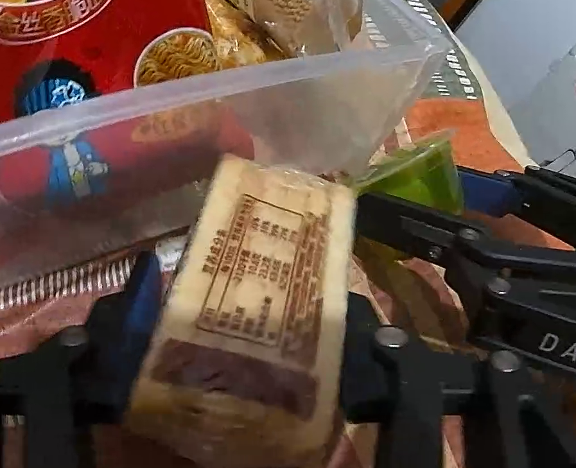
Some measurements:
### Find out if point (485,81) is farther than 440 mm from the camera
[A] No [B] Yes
[A] No

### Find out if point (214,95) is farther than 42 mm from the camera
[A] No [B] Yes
[B] Yes

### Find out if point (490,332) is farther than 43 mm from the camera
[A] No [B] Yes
[B] Yes

